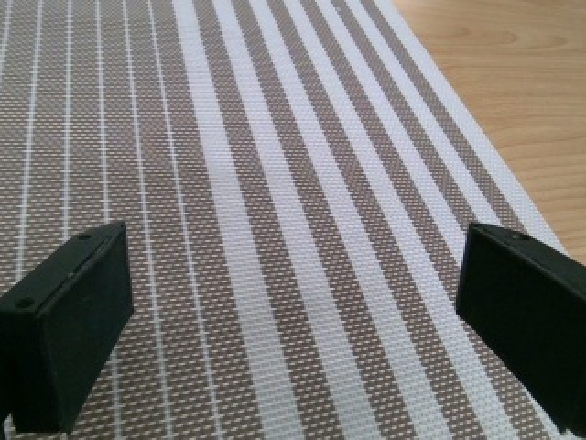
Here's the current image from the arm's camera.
Q: Estimate the camera's range to the spot at pixel (130, 352). Answer in inches.
A: approximately 4.3 in
Q: Give the depth of the spot at pixel (405, 239) relative to the camera. Answer in inches.
A: approximately 6.4 in
Q: What is the depth value of the spot at pixel (79, 308)? Answer in inches.
A: approximately 2.6 in
Q: Is the camera closer to the spot at pixel (488, 154) than to the spot at pixel (105, 48)?
A: no
Q: What's the distance from my viewpoint to the spot at pixel (429, 352)? Answer in inches.
A: approximately 5.4 in
Q: What's the camera's distance to the spot at pixel (251, 255)? Answer in inches.
A: approximately 5.4 in
